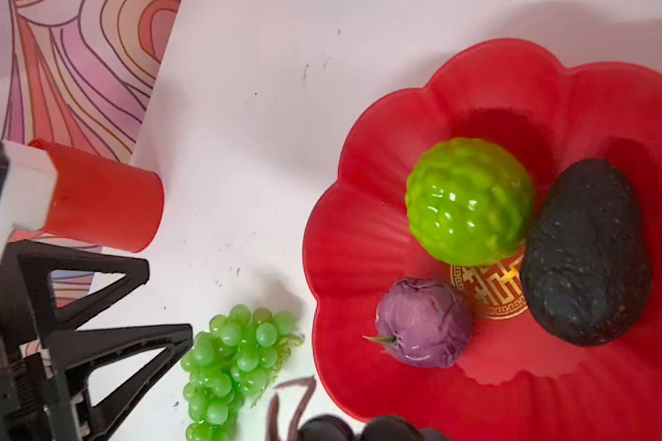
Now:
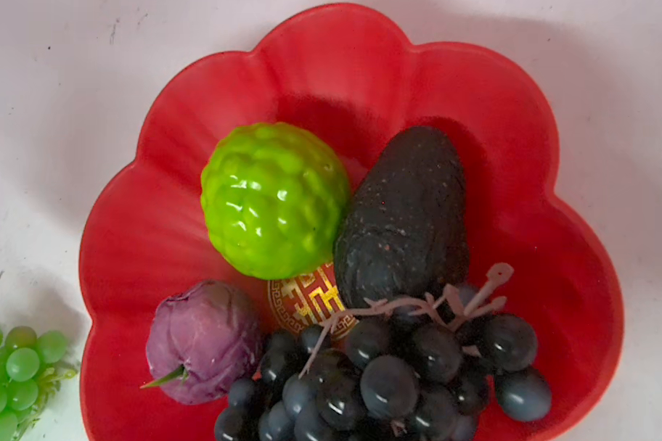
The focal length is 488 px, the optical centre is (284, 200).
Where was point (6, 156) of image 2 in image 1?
[234, 181]
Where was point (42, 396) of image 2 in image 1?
[279, 359]
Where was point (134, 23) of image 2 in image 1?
[321, 67]
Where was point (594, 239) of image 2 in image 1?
out of view
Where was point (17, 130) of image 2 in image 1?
[240, 161]
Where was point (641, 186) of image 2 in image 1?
out of view
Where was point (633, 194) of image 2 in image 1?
out of view
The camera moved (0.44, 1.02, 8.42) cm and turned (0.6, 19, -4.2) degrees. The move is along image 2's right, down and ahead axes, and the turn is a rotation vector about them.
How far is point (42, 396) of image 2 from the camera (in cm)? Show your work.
Same point in image 1: (279, 359)
Lens distortion: small, but non-square pixels can throw off triangulation
Estimated depth ≈ 31.6 cm
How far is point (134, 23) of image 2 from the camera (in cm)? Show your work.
Same point in image 1: (321, 67)
Lens distortion: small, but non-square pixels can throw off triangulation
Estimated depth ≈ 39.0 cm
